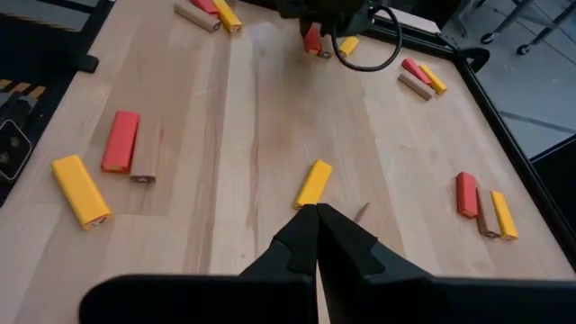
Does the red block seen at [117, 158] fit in 0.04 meters of space side to side? (yes/no)
Yes.
